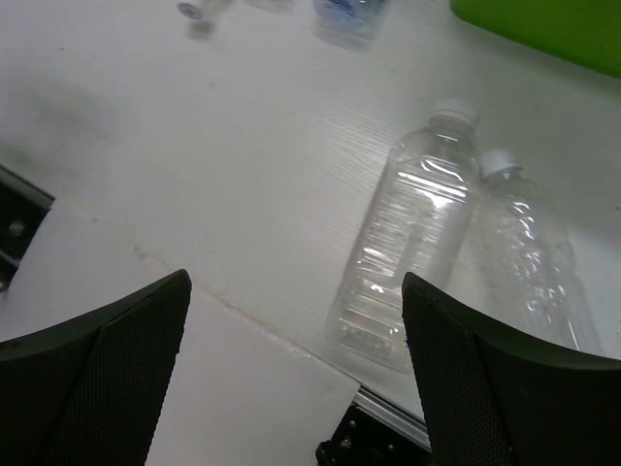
viewer distance to pixel [390, 37] ... 40 cm
nearest to cam (pixel [477, 181]|pixel [106, 21]) ... Pixel [477, 181]
closer to viewer pixel [482, 292] vs pixel [43, 61] ... Pixel [482, 292]
closest between pixel [39, 276] and pixel [560, 174] ... Pixel [560, 174]
3D dist pixel [482, 292] to pixel [43, 61] ... 59 cm
pixel [39, 276]–pixel [560, 174] distance ... 57 cm
